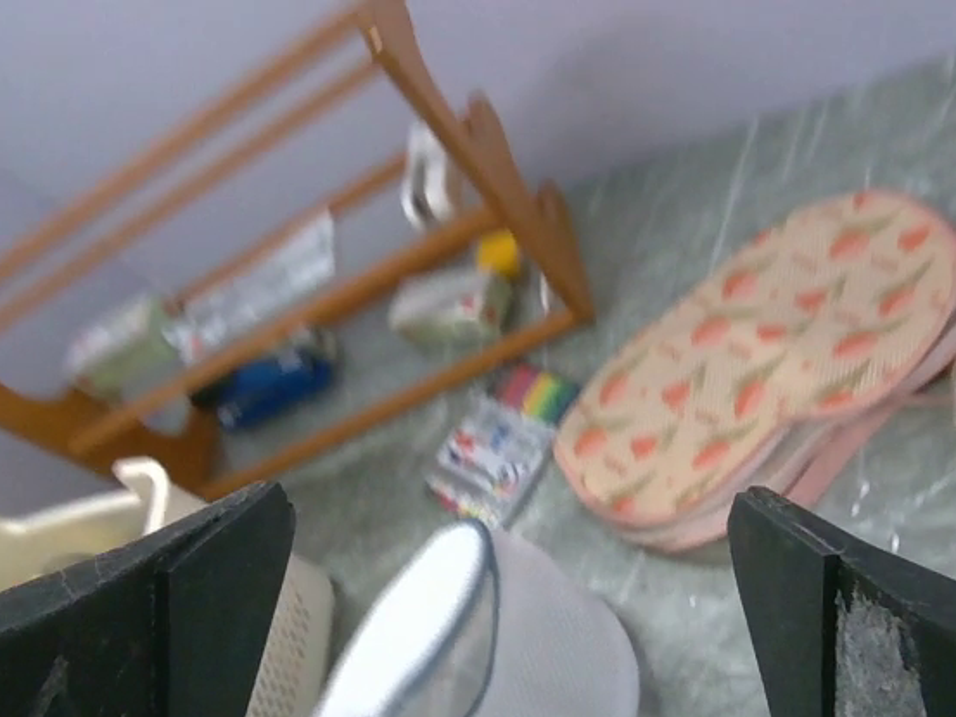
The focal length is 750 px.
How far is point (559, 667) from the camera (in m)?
0.418
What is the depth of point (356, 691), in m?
0.433
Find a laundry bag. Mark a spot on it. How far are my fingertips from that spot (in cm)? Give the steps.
Where the fingertips would meet: pixel (508, 505), depth ≈ 14.9 cm
Laundry bag: pixel (740, 398), depth ≈ 51.2 cm
Forward = object depth − fingertip depth = 51.2 − 14.9 = 36.3 cm
Right of the fingertips ≈ 14.4 cm
Down from the fingertips ≈ -2.7 cm
Total distance = √(forward² + right² + down²) = √(36.3² + 14.4² + (-2.7)²) = 39.1 cm
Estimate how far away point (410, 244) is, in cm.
58.2
